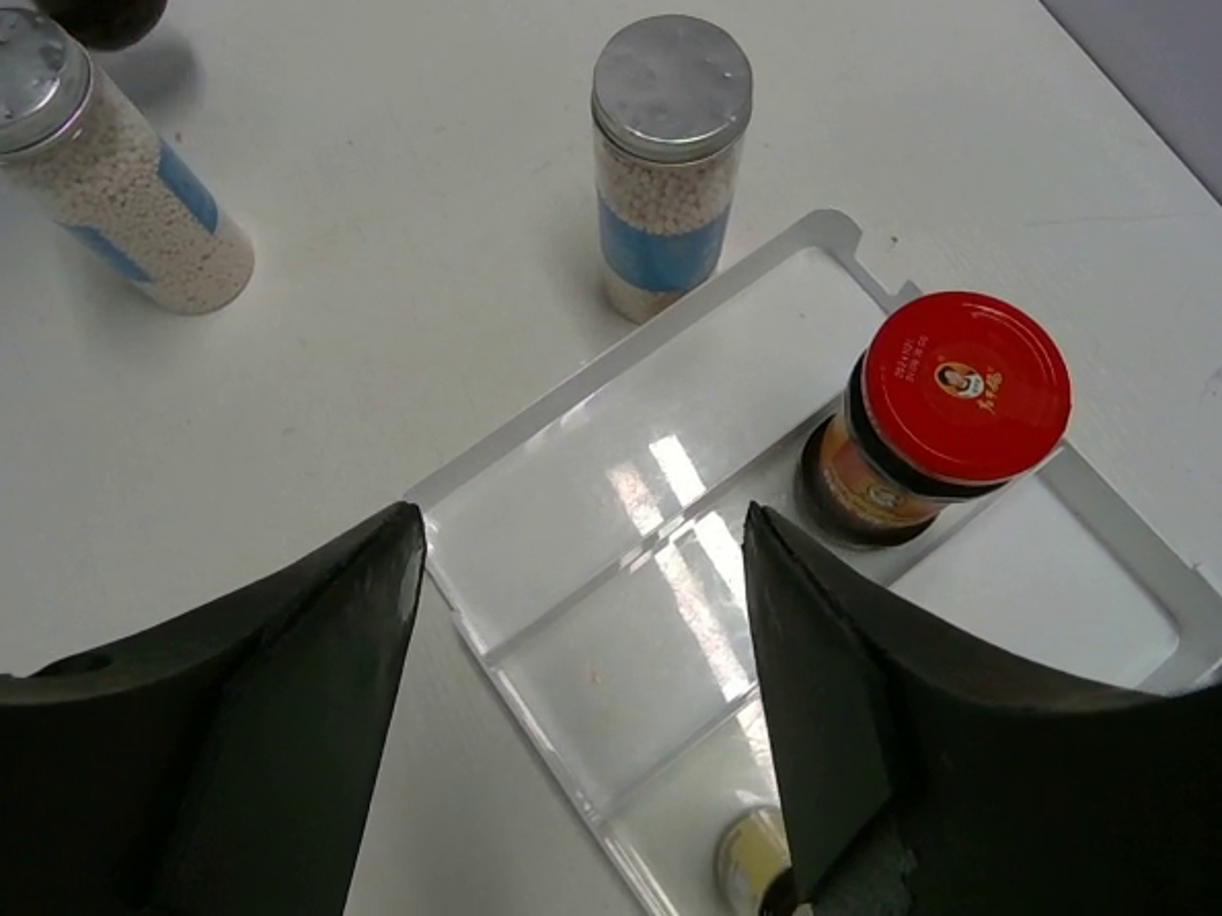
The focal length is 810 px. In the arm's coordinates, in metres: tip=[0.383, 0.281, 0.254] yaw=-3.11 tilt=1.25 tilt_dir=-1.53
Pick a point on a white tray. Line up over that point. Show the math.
White tray: at (586, 565)
Going straight down, the gripper lands at: (605, 650)
Offset right in the image: about -0.010 m
Offset up in the image: about 0.037 m
Image right, in the arm's axes = (cos(yaw), sin(yaw)) = (cos(-3.11), sin(-3.11)) = (-1.000, -0.032)
Image up, in the arm's axes = (-sin(yaw), cos(yaw)) = (0.032, -1.000)
Move = offset right * image right + offset up * image up = -0.010 * (-1.000, -0.032) + 0.037 * (0.032, -1.000) = (0.011, -0.037) m
New position = tip + move = (0.383, 0.281) + (0.011, -0.037) = (0.394, 0.244) m
Length of the move = sqrt(0.011^2 + (-0.037)^2) = 0.039 m
Lined up to begin with (within 0.02 m)? 0.039 >= 0.02, so no
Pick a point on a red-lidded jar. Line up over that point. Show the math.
Red-lidded jar: at (956, 403)
Going straight down, the gripper lands at: (605, 650)
Offset right in the image: about 0.113 m
Offset up in the image: about 0.063 m
Image right, in the arm's axes = (cos(yaw), sin(yaw)) = (cos(-3.11), sin(-3.11)) = (-1.000, -0.032)
Image up, in the arm's axes = (-sin(yaw), cos(yaw)) = (0.032, -1.000)
Move = offset right * image right + offset up * image up = 0.113 * (-1.000, -0.032) + 0.063 * (0.032, -1.000) = (-0.111, -0.067) m
New position = tip + move = (0.383, 0.281) + (-0.111, -0.067) = (0.272, 0.214) m
Length of the move = sqrt((-0.111)^2 + (-0.067)^2) = 0.130 m
Lined up to begin with (within 0.02 m)? 0.130 >= 0.02, so no
